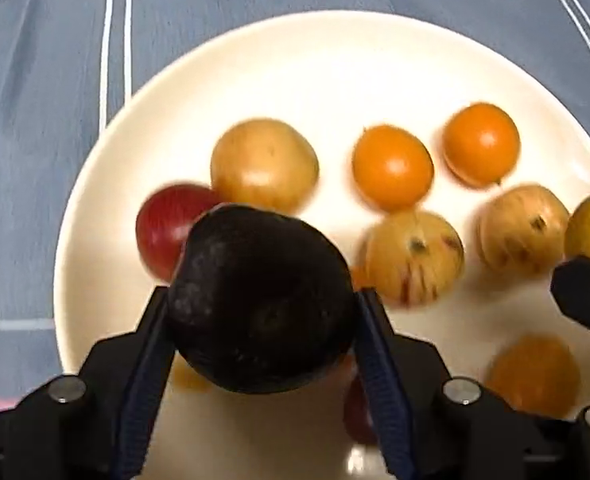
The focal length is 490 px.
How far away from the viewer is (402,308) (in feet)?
0.61

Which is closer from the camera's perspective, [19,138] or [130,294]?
[130,294]

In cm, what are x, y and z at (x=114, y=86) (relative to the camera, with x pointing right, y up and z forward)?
(-9.6, 8.0, 23.7)

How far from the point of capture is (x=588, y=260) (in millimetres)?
104

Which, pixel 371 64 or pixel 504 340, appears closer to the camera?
pixel 504 340

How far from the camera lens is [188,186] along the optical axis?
174 millimetres

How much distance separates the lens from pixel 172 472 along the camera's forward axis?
0.530 feet

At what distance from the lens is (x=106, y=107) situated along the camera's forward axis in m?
0.23

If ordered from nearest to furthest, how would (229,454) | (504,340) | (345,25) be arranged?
1. (229,454)
2. (504,340)
3. (345,25)

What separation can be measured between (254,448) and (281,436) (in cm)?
1.2

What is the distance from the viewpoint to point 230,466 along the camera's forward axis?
6.86 inches

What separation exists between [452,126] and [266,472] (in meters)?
0.17

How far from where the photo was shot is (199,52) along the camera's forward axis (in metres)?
0.21

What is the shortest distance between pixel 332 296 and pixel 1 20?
280 mm

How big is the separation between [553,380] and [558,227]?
67 millimetres

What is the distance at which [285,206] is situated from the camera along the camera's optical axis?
0.20m

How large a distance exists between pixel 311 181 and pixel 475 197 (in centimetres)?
8.3

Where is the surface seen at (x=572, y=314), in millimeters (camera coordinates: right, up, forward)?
(70, -21, 109)

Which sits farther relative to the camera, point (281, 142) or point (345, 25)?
point (345, 25)

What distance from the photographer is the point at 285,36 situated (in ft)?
0.72

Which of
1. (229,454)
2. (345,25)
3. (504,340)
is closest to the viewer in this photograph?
(229,454)

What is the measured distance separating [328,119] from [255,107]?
0.04 meters

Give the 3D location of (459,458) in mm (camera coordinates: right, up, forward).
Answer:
(27, -36, 70)
